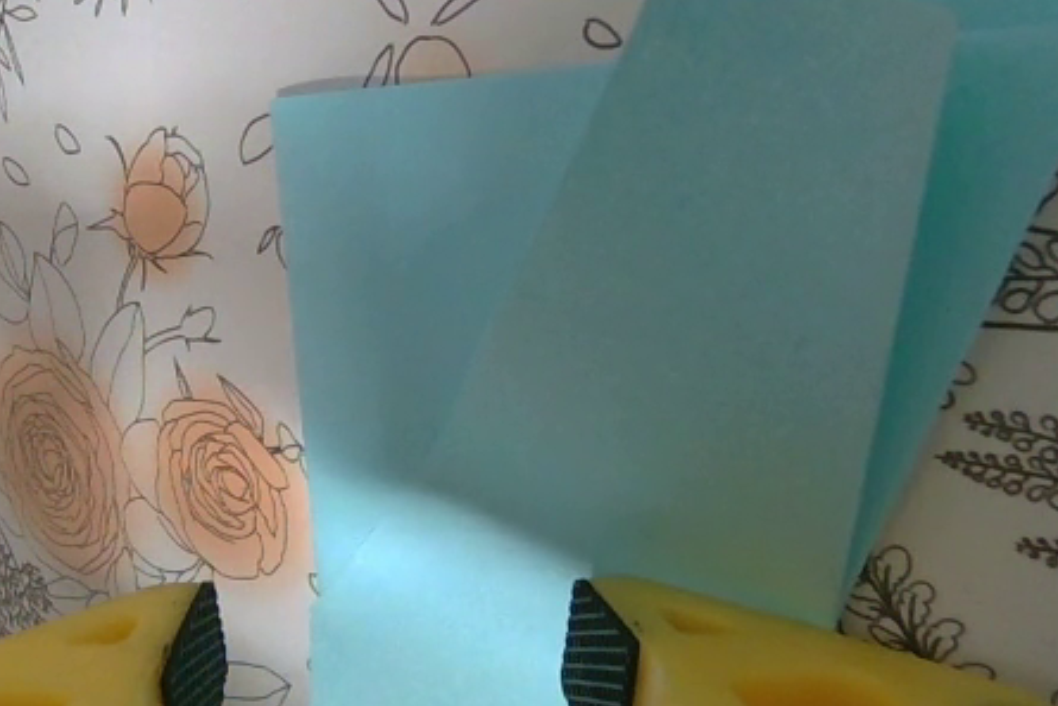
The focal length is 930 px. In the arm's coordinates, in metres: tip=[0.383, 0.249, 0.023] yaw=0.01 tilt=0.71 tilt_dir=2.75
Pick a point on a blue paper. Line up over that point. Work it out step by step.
Blue paper: at (1042, 29)
Where the gripper would land: (464, 578)
Error right in the image ≈ 0.048 m
Error up in the image ≈ 0.056 m
Image right, in the arm's axes = (cos(yaw), sin(yaw)) = (cos(0.01), sin(0.01)) = (1.000, 0.010)
Image up, in the arm's axes = (-sin(yaw), cos(yaw)) = (-0.010, 1.000)
Move = error right × image right + error up × image up = 0.048 × (1.000, 0.010) + 0.056 × (-0.010, 1.000) = (0.047, 0.056) m
Goal = tip + move = (0.383, 0.249) + (0.047, 0.056) = (0.430, 0.305) m
Length of the move = √(0.047² + 0.056²) = 0.073 m
Lined up before the move (within 0.02 m)? 0.073 ≥ 0.02, so no
